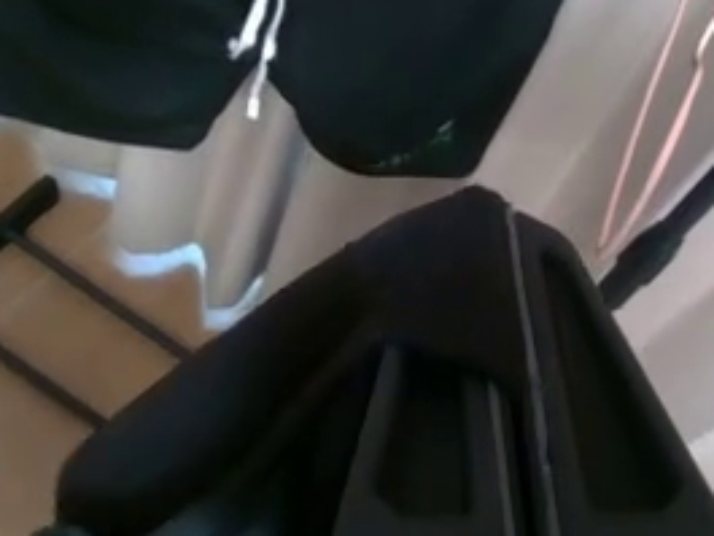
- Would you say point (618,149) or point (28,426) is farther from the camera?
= point (28,426)
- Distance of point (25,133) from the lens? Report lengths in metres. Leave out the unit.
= 1.55
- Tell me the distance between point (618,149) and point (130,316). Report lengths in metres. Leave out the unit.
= 0.85
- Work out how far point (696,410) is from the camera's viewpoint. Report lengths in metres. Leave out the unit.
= 1.04
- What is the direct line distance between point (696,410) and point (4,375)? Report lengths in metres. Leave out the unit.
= 0.98
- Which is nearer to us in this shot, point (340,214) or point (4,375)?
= point (340,214)
